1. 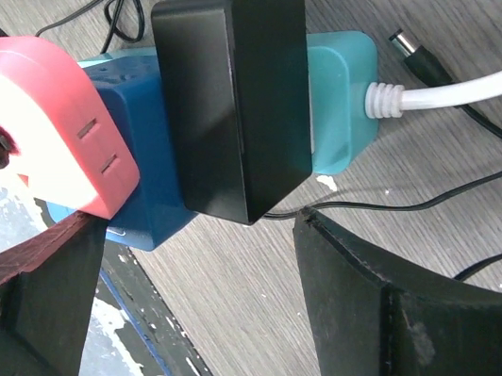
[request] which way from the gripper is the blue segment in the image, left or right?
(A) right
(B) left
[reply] (B)
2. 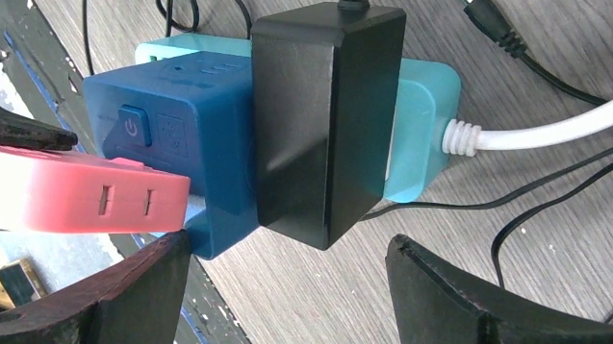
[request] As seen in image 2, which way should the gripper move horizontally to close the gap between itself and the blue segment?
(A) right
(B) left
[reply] (B)
